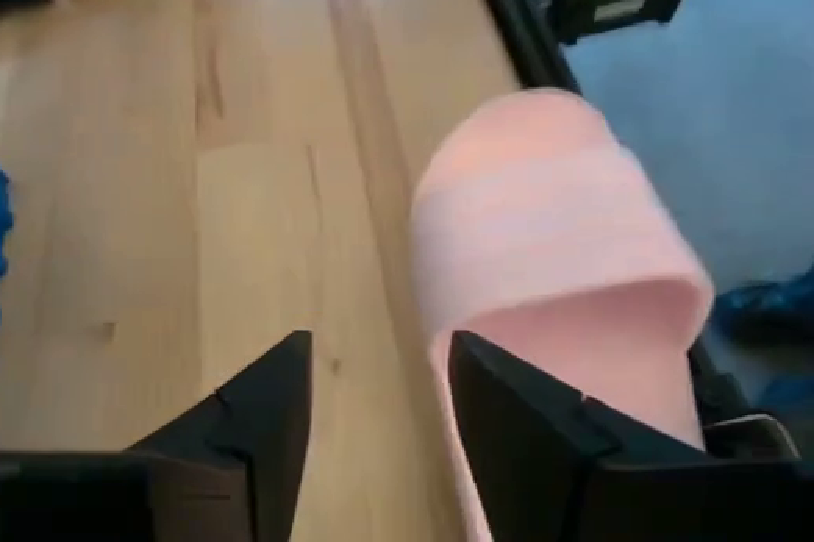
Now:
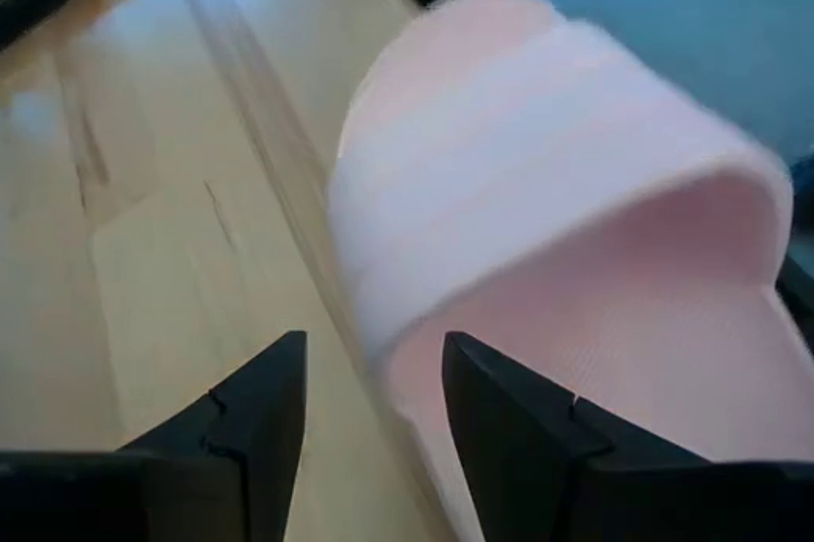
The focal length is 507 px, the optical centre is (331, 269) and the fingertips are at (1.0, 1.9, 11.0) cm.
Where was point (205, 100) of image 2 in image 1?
[321, 75]
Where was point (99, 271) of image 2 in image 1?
[200, 187]
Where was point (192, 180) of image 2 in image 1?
[297, 139]
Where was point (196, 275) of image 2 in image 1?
[283, 219]
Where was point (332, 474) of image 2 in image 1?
[352, 397]
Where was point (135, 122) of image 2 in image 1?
[256, 73]
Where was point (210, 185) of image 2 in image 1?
[311, 148]
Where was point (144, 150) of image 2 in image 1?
[260, 100]
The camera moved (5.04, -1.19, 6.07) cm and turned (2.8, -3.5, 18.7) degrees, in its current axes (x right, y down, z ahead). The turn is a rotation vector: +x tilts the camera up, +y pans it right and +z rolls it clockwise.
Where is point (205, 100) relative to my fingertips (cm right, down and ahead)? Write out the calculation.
Same point in image 1: (321, 75)
Lens distortion: small
Corrected for the turn = (321, 75) rotated by (-2.8, 3.5, -18.7) degrees = (295, 111)
Parallax in x = 295 - 205 = 90 px
Pixels from centre = 295 - 331 = -36 px
Depth = (focal length * move right - pixels from centre * move ahead) / parallax = (507 * 5.04 - (-36) * 6.07) / 90 = (2555.28 - (-218.52)) / 90 = 2773.8 / 90 = 30.8 cm
Right of the camera = (x - centre x) * depth / focal length = (205 - 331) * 30.8 / 507 = -7.7 cm
Down from the camera = (y - centre y) * depth / focal length = (100 - 269) * 30.8 / 507 = -10.3 cm
From the fingertips = (right, down, depth) - fingertips = (-7.7, -10.3, 30.8) - (1.0, 1.9, 11.0) = (-8.7, -12.2, 19.8) cm
Between the fingers? no
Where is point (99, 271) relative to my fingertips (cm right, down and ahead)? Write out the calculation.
Same point in image 1: (200, 187)
Lens distortion: small
Corrected for the turn = (200, 187) rotated by (-2.8, 3.5, -18.7) degrees = (218, 253)
Parallax in x = 218 - 99 = 119 px
Pixels from centre = 218 - 331 = -113 px
Depth = (focal length * move right - pixels from centre * move ahead) / parallax = (507 * 5.04 - (-113) * 6.07) / 119 = (2555.28 - (-685.91)) / 119 = 3241.19 / 119 = 27.2 cm
Right of the camera = (x - centre x) * depth / focal length = (99 - 331) * 27.2 / 507 = -12.4 cm
Down from the camera = (y - centre y) * depth / focal length = (271 - 269) * 27.2 / 507 = 0.1 cm
From the fingertips = (right, down, depth) - fingertips = (-12.4, 0.1, 27.2) - (1.0, 1.9, 11.0) = (-13.4, -1.8, 16.2) cm
Between the fingers? no
